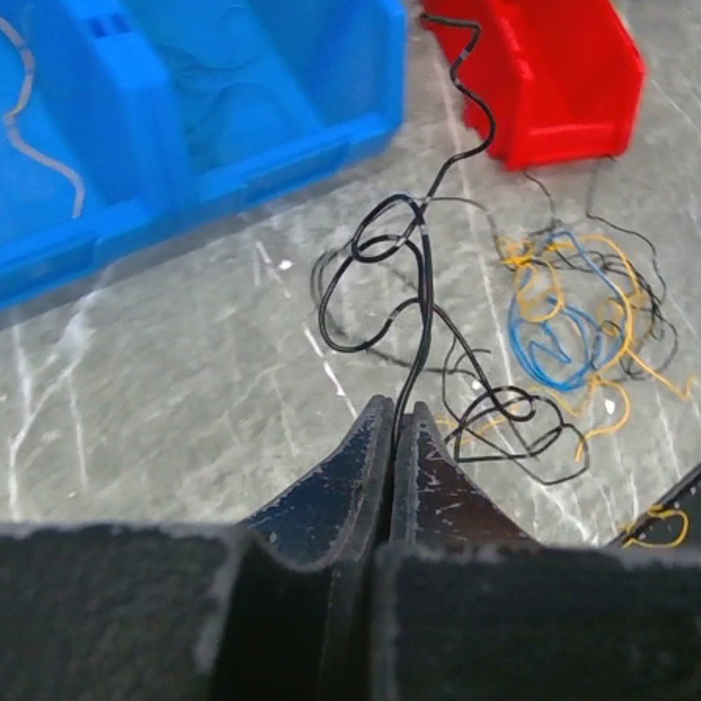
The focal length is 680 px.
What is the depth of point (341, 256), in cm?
43.1
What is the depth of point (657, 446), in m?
0.49
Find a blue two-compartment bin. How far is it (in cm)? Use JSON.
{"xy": [223, 55], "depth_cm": 44.0}
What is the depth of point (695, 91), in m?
0.66
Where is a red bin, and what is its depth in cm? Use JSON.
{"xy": [555, 66], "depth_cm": 56.5}
